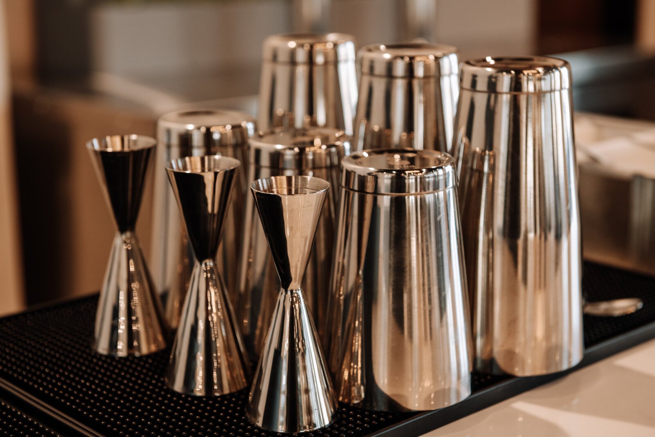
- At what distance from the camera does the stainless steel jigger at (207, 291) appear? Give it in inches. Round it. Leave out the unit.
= 24
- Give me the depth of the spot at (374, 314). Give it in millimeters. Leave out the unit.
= 581
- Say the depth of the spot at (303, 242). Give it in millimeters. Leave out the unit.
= 553
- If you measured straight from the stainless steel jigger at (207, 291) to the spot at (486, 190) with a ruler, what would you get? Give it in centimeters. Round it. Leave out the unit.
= 15
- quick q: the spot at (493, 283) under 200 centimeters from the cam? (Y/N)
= Y
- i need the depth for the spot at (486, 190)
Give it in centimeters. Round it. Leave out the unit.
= 62
